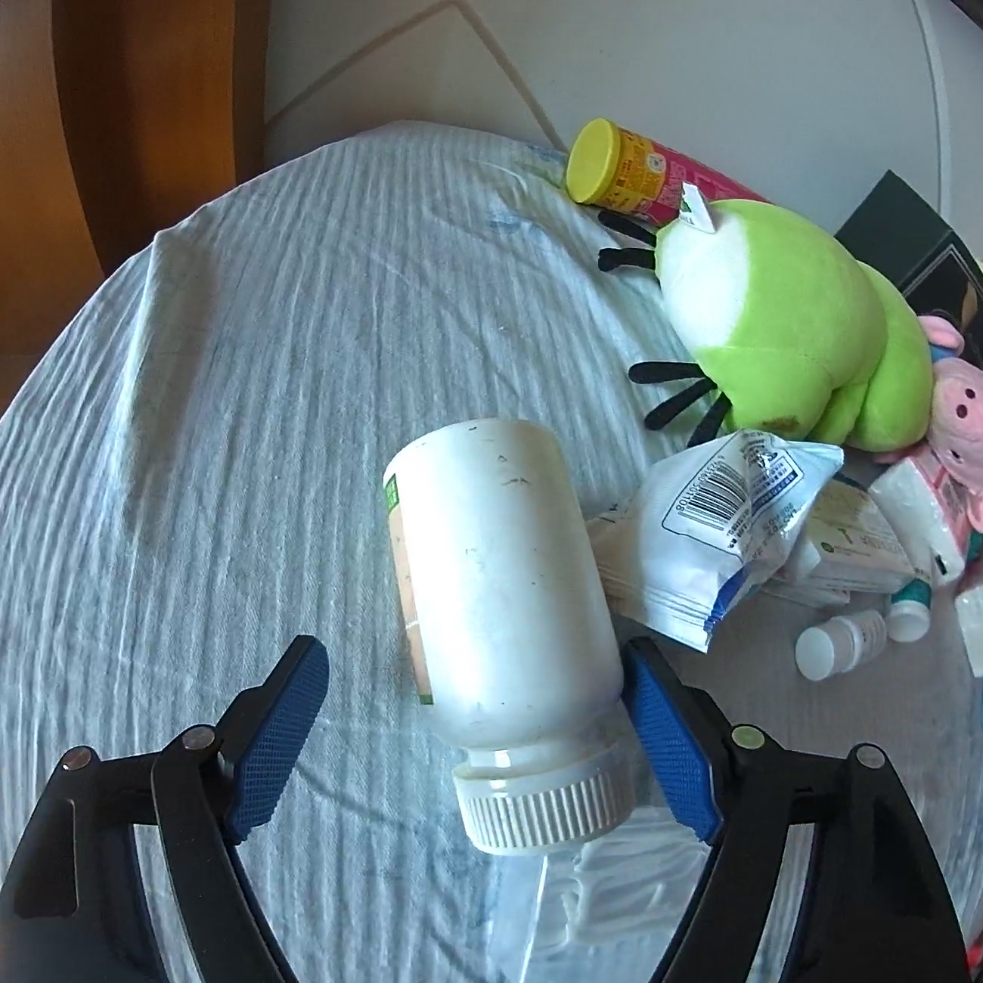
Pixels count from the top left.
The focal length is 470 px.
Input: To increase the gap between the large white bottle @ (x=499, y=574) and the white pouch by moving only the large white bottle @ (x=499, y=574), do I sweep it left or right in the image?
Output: Left.
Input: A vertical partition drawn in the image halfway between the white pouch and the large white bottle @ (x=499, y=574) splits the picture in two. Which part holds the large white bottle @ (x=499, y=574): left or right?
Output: Left.
